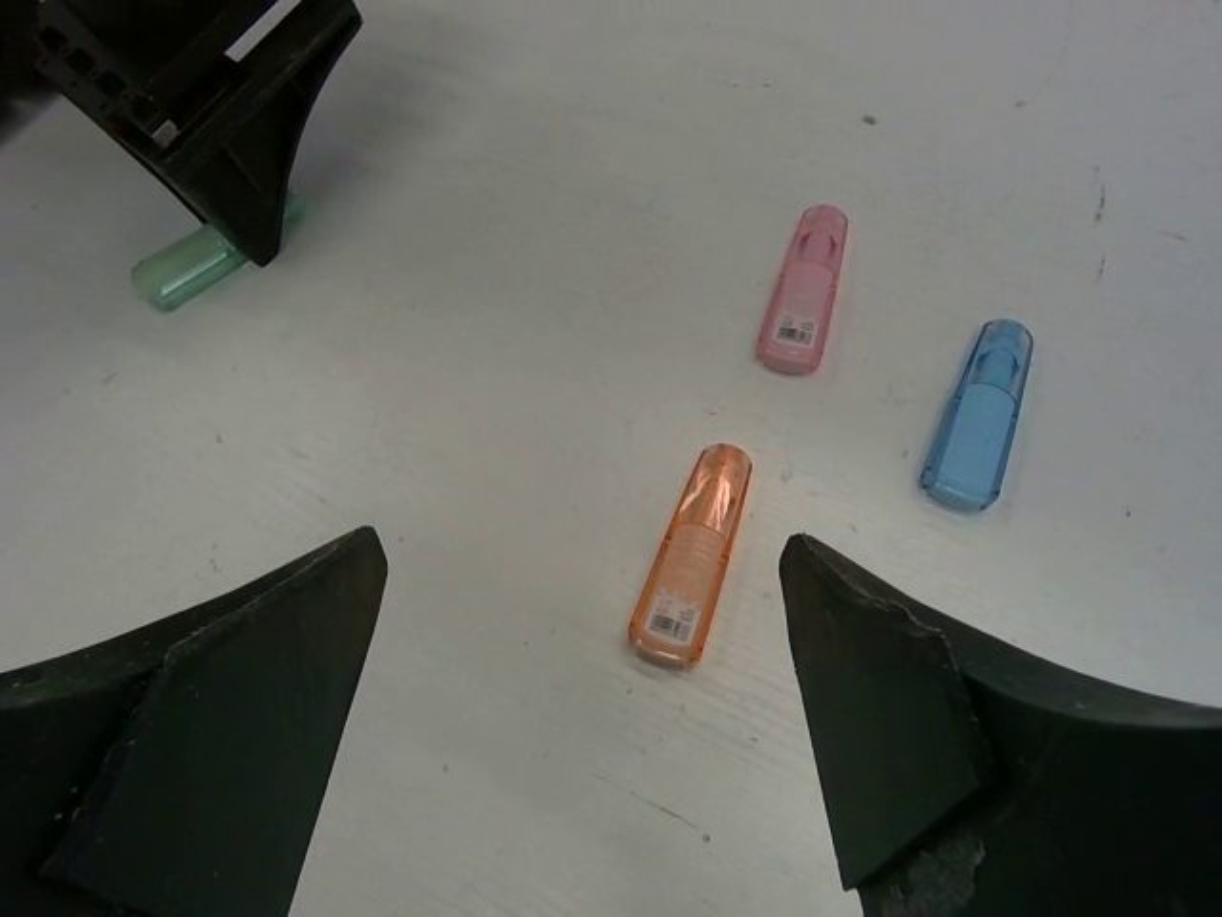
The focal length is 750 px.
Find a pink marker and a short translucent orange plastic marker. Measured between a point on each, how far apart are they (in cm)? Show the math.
Pink marker: at (804, 297), depth ≈ 30.9 cm
Short translucent orange plastic marker: at (669, 629), depth ≈ 25.5 cm
Offset in the image plane ≈ 13.9 cm
Depth offset = 30.9 − 25.5 = 5.4 cm
Total distance = √(offset in the image plane² + depth offset²) = √(13.9² + 5.4²) = 14.9 cm
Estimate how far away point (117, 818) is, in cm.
7.1
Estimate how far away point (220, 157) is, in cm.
29.7
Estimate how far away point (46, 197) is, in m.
0.382
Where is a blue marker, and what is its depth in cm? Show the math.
Pixel: (969, 453)
Edge pixels: (950, 402), (1014, 426)
Apparent span = √((1014 − 950)² + (426 − 402)²) = 68 px
Actual span ≈ 2.4 cm
Distance from the camera = focal length × actual span ÷ apparent span = 750 × 2.4 ÷ 68 = 26.5 cm
